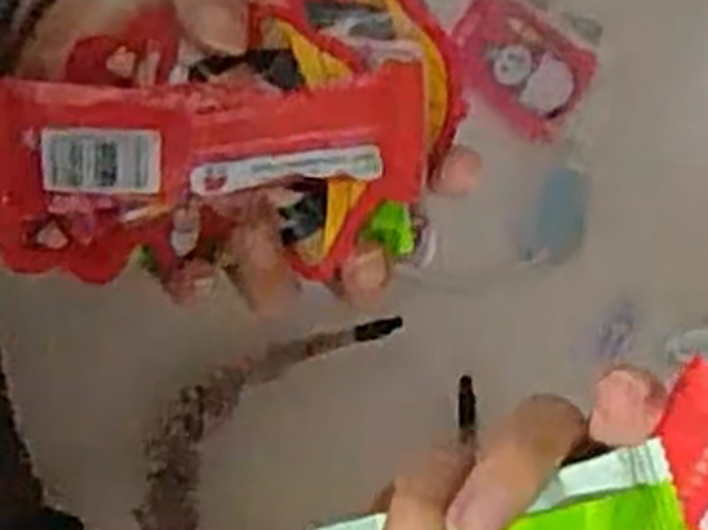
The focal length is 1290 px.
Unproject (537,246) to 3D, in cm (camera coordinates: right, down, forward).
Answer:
(9.0, -1.0, 63.4)

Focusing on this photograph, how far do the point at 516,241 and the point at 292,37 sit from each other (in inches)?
11.38

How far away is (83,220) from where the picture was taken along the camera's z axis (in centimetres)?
37.8

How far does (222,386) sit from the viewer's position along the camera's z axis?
0.614 m

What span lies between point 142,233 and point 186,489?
9.96 inches

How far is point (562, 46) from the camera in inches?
25.26

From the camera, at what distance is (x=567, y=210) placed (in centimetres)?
63.2

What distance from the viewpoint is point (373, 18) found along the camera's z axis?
384 millimetres

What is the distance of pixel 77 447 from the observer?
60.2 centimetres

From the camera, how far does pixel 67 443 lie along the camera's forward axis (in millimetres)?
601

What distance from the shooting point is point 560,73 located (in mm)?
636

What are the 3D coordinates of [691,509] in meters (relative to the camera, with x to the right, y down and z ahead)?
(0.076, 0.055, 0.295)

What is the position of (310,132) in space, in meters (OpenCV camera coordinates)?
(-0.012, -0.036, 0.346)

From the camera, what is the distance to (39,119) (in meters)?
0.342
